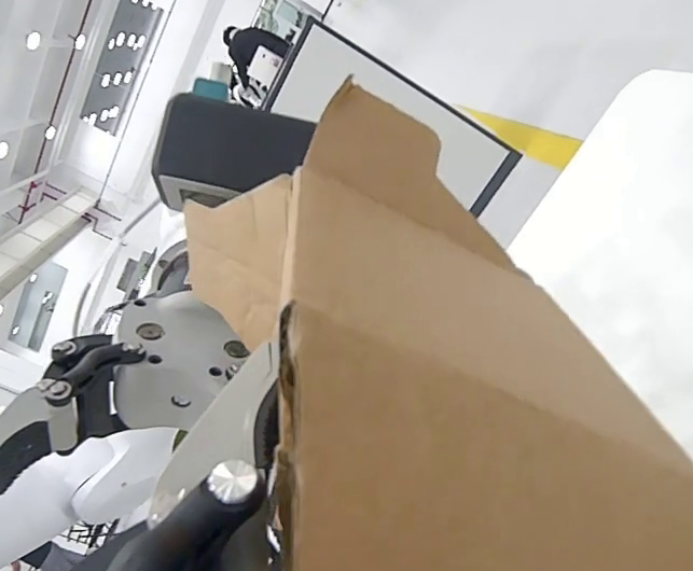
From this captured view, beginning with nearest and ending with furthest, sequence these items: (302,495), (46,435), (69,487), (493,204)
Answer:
(302,495), (46,435), (69,487), (493,204)

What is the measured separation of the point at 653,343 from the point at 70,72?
6863mm

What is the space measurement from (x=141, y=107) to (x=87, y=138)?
2.500ft

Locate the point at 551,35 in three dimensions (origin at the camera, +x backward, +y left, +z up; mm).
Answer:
(-1702, -654, 810)

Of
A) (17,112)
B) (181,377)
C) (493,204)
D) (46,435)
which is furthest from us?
(17,112)

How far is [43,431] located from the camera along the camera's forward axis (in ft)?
0.57

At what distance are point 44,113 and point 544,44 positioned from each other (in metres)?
5.84

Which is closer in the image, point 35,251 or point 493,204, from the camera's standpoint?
point 493,204

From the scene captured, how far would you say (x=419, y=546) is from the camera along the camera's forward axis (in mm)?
61

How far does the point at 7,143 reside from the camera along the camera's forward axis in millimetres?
5294

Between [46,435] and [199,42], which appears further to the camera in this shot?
[199,42]

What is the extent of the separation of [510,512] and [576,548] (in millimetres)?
11

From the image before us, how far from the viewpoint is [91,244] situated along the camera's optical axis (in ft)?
18.63

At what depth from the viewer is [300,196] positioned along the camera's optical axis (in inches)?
4.15

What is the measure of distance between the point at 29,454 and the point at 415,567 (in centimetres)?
16.8

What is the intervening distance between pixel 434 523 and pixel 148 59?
6598 mm

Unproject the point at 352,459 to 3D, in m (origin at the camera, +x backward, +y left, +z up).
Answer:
(-0.064, -0.001, -0.022)

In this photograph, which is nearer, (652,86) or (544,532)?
(544,532)

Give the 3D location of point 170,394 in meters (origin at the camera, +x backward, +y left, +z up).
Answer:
(-0.207, 0.074, -0.044)

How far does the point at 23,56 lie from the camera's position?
16.584 ft

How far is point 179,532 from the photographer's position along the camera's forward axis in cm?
6.9

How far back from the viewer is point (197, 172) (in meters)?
0.17

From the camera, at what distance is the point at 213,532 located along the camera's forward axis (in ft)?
0.23
